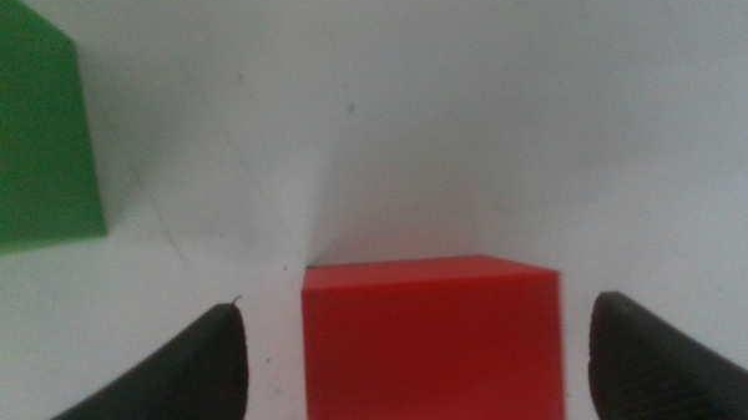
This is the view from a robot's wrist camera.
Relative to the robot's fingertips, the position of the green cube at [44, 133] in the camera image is higher.
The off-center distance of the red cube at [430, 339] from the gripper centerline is 2 millimetres right.
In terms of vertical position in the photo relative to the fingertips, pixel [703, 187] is further up.
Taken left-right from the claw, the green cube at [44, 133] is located 82 millimetres left.
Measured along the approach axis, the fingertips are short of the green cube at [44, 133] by 21 millimetres.
